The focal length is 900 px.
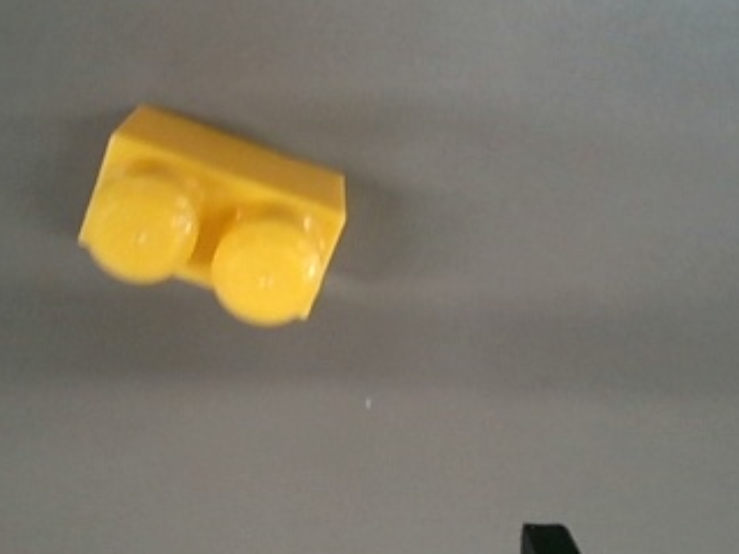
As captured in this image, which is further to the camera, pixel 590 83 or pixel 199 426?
pixel 199 426

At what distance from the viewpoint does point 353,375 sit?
0.282 meters

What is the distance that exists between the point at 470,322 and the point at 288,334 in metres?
0.056

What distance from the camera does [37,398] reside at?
278mm

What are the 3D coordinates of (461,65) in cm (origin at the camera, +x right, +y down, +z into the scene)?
(2.6, -5.9, 24.8)

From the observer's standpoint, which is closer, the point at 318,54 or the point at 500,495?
the point at 318,54

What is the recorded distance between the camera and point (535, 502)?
30.5cm

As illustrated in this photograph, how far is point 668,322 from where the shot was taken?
28.3 centimetres

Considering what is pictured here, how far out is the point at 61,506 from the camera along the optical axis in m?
0.293

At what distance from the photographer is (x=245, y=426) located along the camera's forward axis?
28.6 centimetres

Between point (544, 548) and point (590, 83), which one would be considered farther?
point (590, 83)

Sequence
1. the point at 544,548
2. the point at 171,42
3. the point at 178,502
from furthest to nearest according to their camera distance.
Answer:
the point at 178,502, the point at 171,42, the point at 544,548

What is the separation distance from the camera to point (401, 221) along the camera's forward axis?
0.265 m

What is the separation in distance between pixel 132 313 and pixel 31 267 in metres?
0.033

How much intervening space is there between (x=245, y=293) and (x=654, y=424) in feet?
0.500

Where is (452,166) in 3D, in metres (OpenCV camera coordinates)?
(0.024, -0.032, 0.259)

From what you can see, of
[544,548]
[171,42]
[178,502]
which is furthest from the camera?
[178,502]

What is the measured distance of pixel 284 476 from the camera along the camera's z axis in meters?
0.294

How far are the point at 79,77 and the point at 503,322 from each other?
14.5cm

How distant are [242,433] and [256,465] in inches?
0.49

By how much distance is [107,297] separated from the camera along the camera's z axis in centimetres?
26.7

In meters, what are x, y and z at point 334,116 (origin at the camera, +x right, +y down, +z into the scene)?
(-0.010, -0.046, 0.251)

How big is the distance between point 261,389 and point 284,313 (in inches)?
2.77
